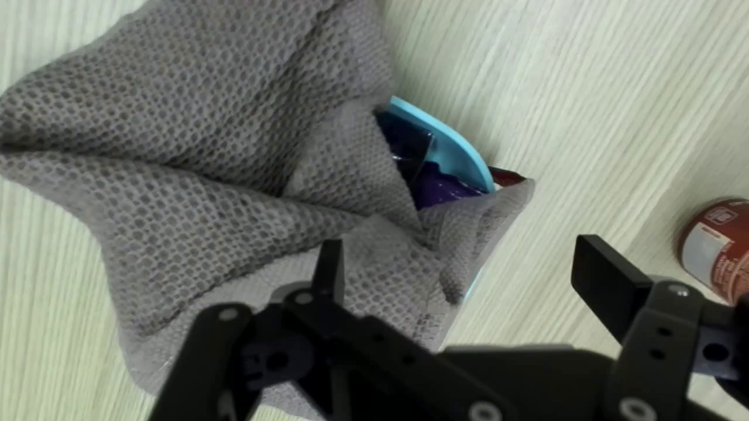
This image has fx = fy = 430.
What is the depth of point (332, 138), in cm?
19.0
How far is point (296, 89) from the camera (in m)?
0.198
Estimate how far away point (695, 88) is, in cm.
23.6
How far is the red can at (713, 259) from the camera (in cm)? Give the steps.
Real size ≈ 5.3 cm
Opposite edges: (713, 203), (713, 291)
Apparent size = 291 - 203 = 88 px
Depth = focal length * real size / apparent size = 430 * 5.3 / 88 = 25.9 cm
